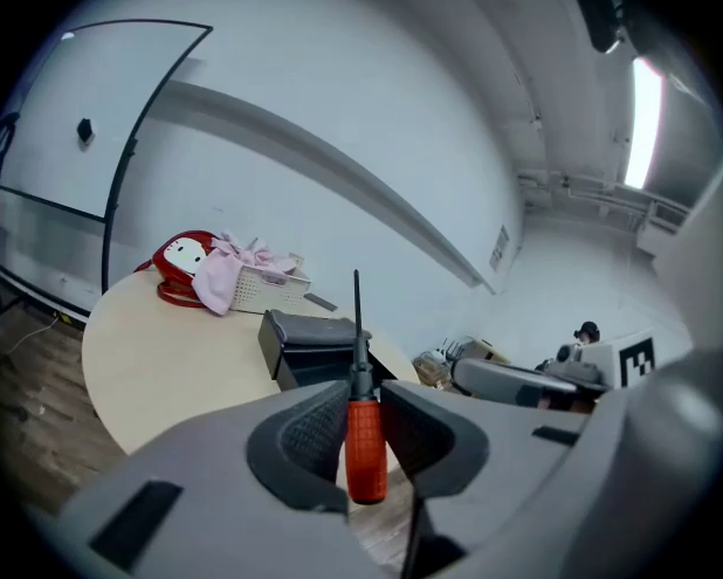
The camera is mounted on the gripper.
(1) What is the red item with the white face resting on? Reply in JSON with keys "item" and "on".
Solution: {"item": "red item with white face", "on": "table"}
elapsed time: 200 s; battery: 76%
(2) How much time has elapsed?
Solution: The elapsed time is 200 s.
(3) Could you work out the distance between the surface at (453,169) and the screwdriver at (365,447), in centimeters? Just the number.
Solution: 161.0
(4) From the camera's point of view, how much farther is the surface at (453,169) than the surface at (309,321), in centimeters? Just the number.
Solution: 69.2
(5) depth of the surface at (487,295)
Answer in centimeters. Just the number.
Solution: 226.6
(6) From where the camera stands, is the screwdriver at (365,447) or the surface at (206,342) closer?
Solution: screwdriver at (365,447)
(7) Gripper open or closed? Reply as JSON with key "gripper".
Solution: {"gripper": "closed"}
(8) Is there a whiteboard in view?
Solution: Yes, there is a whiteboard at the left.
